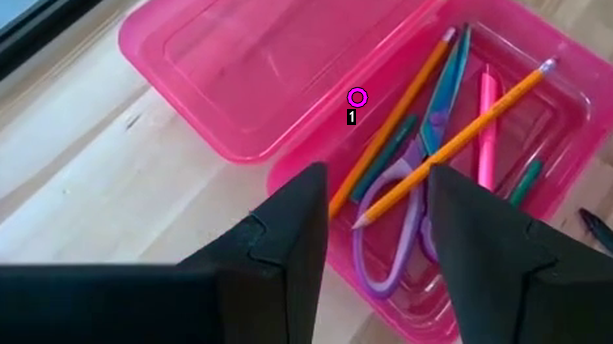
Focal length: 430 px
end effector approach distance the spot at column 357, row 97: 19.7 cm.
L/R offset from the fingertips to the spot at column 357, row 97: Left: 0.3 cm.
